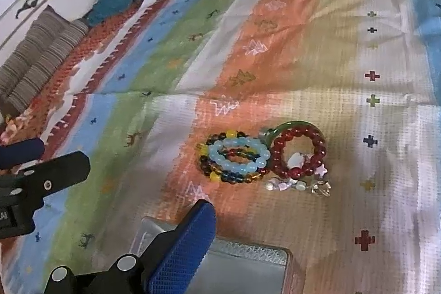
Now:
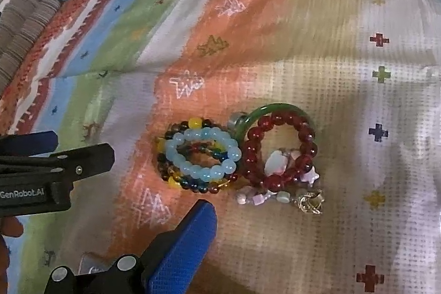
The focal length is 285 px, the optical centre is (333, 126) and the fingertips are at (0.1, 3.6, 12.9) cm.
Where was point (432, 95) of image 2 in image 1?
[410, 114]
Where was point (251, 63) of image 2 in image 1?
[276, 91]
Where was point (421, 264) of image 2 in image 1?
[402, 229]
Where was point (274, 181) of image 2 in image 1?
[295, 172]
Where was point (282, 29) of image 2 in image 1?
[298, 67]
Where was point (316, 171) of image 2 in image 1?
[325, 167]
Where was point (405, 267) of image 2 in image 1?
[390, 231]
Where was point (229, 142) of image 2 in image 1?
[260, 146]
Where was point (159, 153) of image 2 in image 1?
[201, 155]
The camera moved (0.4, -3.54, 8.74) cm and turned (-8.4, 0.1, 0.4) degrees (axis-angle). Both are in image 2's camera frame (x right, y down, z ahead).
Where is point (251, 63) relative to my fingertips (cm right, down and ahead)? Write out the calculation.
Same point in image 1: (276, 91)
Lens distortion: too large to triangulate
Estimated depth: about 26.0 cm
Right of the camera: about -7.8 cm
Down from the camera: about -6.1 cm
From the fingertips = (right, down, depth) - fingertips = (-7.8, -6.1, 26.0) - (0.1, 3.6, 12.9) = (-7.9, -9.7, 13.1) cm
If I closed now, would that point be between the fingertips? no
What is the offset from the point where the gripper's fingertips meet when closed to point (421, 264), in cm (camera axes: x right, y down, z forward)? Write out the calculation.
Same point in image 1: (402, 229)
Lens distortion: too large to triangulate
Estimated depth: about 17.4 cm
Right of the camera: about 6.1 cm
Down from the camera: about 9.5 cm
From the fingertips = (right, down, depth) - fingertips = (6.1, 9.5, 17.4) - (0.1, 3.6, 12.9) = (6.0, 5.9, 4.5) cm
If I closed now, would that point be between the fingertips? no
